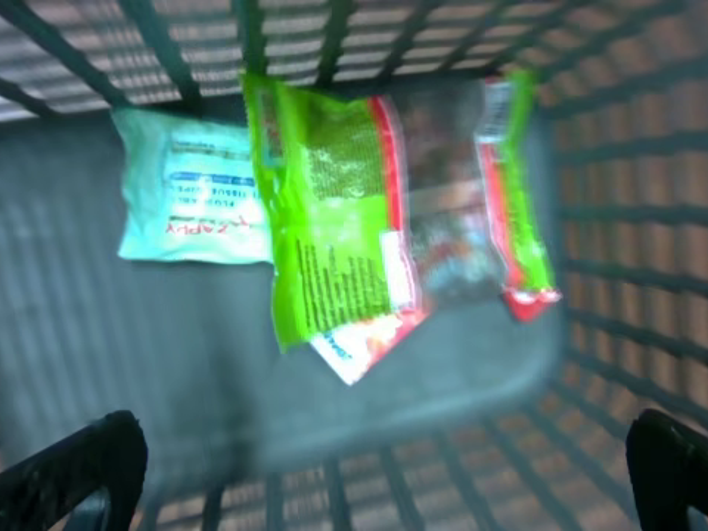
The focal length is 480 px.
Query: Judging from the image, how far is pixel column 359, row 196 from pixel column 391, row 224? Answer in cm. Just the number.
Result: 2.3
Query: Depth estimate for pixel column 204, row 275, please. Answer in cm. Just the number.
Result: 29.2
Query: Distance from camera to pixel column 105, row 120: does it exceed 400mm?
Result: No
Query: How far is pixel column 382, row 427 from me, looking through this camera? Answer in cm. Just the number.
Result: 31.9
